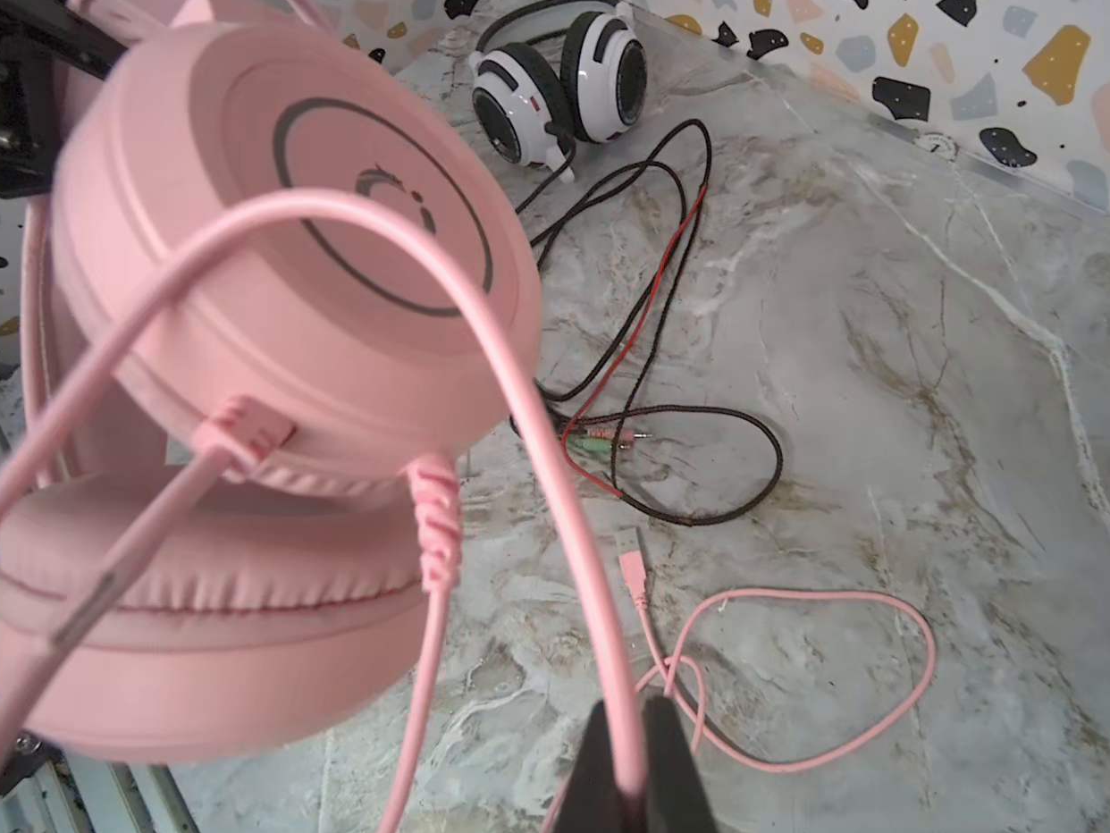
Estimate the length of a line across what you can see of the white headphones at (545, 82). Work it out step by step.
True span ~ 15.5 cm
Edge pixels: (473, 105), (644, 53)
Span in pixels = sqrt((644 - 473)**2 + (105 - 53)**2) = 179 px
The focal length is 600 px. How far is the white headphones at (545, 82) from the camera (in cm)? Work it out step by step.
Depth = focal length * true span / span in pixels = 600 * 15.5 / 179 = 52.0 cm
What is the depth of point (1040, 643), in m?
0.347
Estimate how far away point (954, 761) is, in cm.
32.8
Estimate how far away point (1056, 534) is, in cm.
37.2
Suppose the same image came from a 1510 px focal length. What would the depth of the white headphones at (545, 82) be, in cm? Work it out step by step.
Depth = focal length * true span / span in pixels = 1510 * 15.5 / 179 = 130.8 cm
